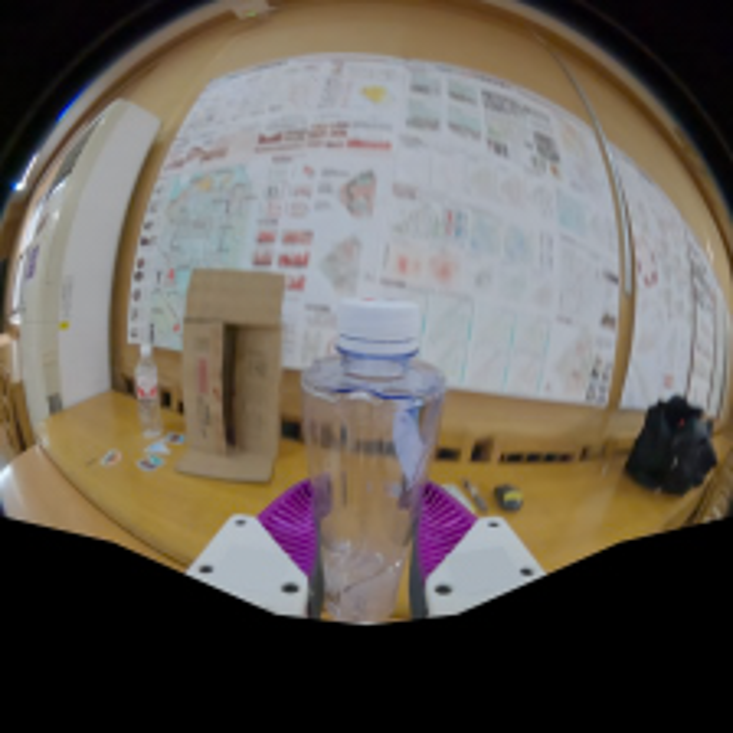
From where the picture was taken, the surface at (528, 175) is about 60 centimeters away.
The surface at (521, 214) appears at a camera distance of 63 centimeters.
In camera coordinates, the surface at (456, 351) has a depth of 70 centimeters.
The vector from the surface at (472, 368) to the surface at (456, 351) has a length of 6 centimeters.
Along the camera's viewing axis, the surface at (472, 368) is 71 centimeters out.
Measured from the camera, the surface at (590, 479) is 59 centimeters away.
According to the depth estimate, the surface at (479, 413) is 74 centimeters from the camera.
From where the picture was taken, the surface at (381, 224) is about 66 centimeters away.
